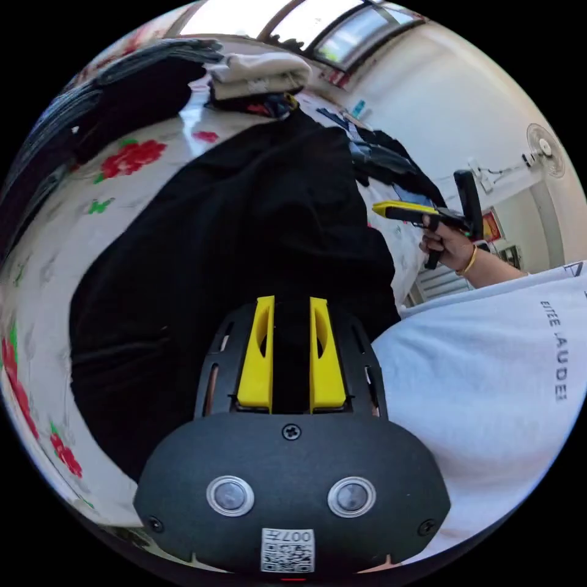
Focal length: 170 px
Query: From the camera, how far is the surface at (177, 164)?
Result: 13.9 cm.
